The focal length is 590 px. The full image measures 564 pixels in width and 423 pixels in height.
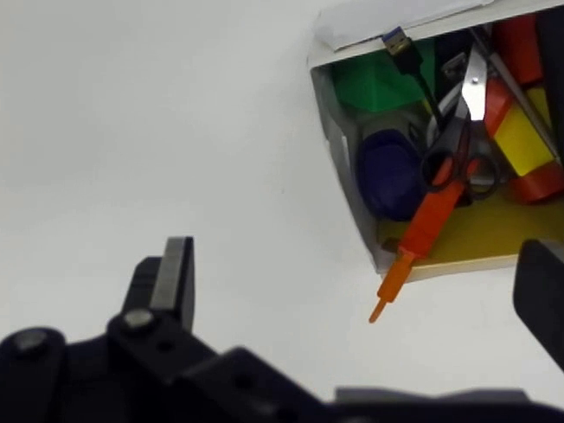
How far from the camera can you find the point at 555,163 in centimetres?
40.6

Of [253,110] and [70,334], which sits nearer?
[253,110]

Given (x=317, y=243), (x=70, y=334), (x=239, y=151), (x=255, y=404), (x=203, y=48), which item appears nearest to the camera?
(x=255, y=404)

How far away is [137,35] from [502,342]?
0.46 m

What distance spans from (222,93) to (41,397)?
420 millimetres

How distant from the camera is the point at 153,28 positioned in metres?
0.46

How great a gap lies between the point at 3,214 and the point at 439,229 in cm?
45.6

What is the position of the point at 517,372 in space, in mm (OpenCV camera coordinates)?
(243, 166, 644)

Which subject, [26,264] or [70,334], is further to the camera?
[70,334]

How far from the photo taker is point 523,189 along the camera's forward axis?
41.8 cm

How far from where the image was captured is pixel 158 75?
49.0cm

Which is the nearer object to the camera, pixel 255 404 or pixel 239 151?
pixel 255 404

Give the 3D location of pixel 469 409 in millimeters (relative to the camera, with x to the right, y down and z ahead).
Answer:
(27, 29, 90)

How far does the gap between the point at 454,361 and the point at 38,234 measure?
1.531ft

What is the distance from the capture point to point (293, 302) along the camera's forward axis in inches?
24.97

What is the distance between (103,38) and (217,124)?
0.393 feet

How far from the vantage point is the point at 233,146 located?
52.4cm

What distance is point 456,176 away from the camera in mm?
403

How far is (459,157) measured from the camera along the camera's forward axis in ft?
1.31

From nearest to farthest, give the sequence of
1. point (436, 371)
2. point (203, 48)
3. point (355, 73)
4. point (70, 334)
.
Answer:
point (355, 73) → point (203, 48) → point (436, 371) → point (70, 334)

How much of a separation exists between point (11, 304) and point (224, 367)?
70.6cm

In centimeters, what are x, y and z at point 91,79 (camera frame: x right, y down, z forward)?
(-16.7, -11.6, 50.1)

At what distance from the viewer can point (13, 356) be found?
0.333 ft
